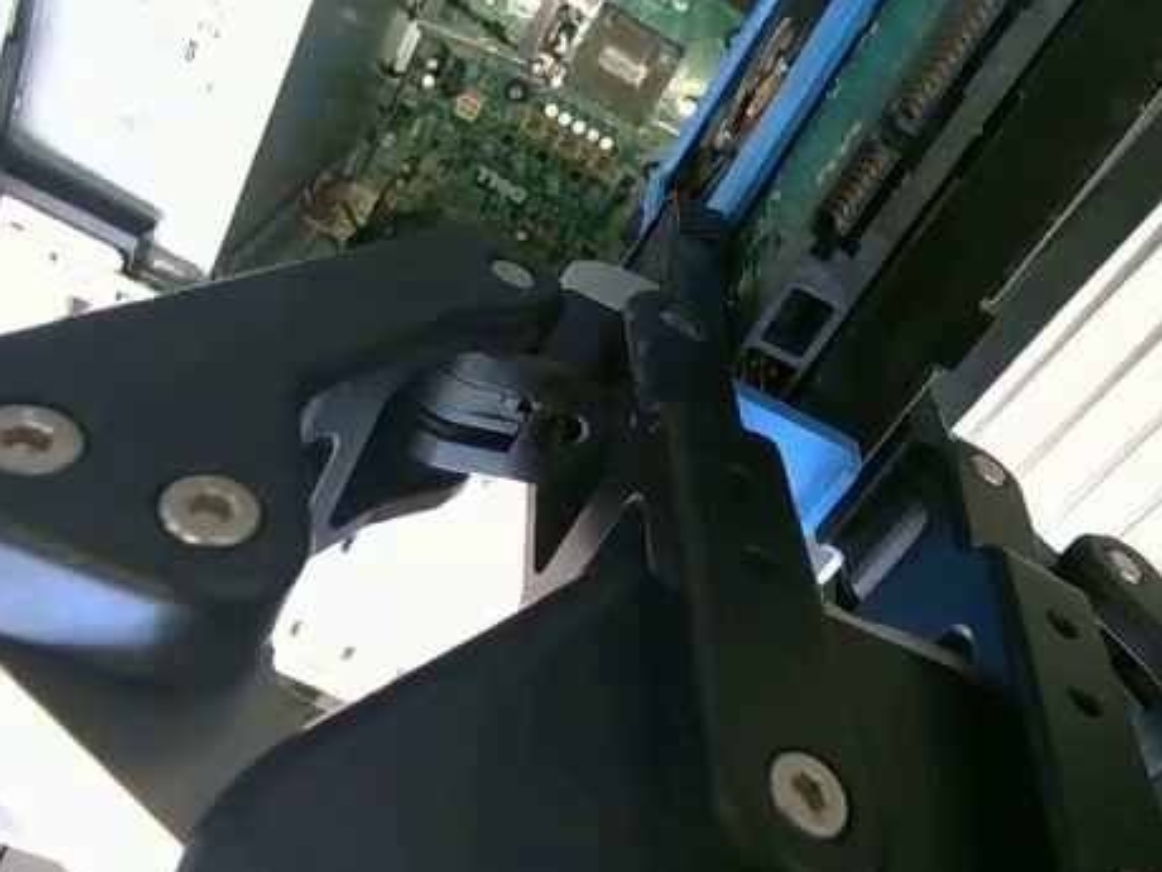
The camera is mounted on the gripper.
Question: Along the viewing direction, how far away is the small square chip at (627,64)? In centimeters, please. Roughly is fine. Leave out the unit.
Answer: 46

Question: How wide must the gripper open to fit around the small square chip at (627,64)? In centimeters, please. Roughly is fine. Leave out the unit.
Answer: 4

